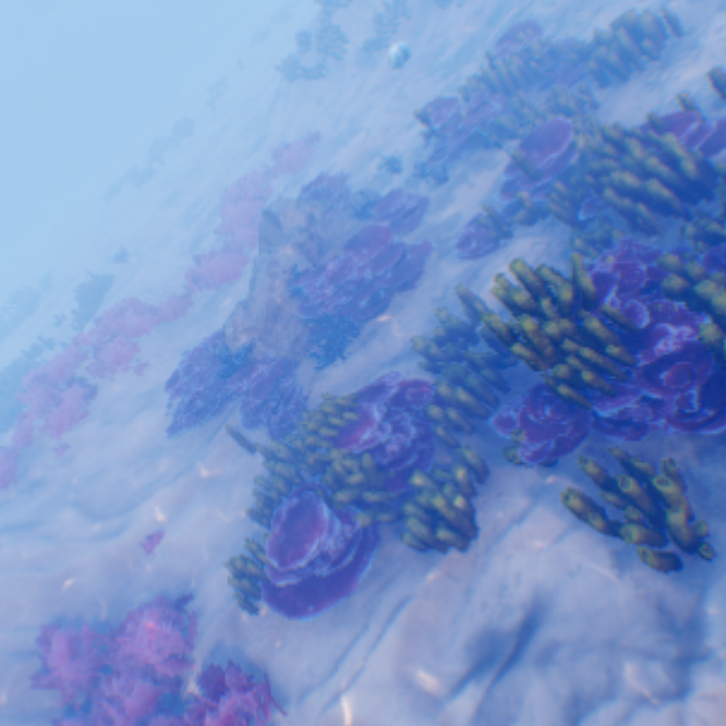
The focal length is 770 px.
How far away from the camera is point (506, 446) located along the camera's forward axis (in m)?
8.67

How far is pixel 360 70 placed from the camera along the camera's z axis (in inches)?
919

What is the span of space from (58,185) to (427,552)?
7267 centimetres

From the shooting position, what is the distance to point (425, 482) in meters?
9.02

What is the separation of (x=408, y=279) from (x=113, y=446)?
712 cm

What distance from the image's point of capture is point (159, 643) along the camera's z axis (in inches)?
400

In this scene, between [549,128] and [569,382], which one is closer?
[569,382]

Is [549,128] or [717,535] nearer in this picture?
[717,535]

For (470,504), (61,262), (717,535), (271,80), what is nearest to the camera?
(717,535)

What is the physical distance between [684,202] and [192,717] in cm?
818

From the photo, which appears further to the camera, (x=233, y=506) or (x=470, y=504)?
(x=233, y=506)

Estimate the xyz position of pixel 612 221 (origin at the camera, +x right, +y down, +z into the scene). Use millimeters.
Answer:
(3041, -1797, 10392)

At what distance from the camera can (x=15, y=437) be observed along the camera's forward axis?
16.9 m

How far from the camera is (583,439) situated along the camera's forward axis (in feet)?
27.2

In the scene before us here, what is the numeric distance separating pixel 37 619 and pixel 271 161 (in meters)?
16.8

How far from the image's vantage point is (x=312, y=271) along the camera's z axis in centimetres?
1297

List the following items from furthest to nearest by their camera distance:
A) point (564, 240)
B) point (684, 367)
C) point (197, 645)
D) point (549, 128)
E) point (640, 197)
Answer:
point (549, 128)
point (564, 240)
point (197, 645)
point (640, 197)
point (684, 367)

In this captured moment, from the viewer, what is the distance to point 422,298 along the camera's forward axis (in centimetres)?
1264

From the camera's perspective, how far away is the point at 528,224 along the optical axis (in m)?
11.9

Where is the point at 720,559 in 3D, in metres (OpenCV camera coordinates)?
(2.71, 1.54, 6.60)

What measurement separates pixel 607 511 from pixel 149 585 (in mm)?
7166

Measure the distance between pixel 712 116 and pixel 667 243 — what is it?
2.31 meters

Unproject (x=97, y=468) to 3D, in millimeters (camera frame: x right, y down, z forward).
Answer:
(-5484, 2163, 15016)
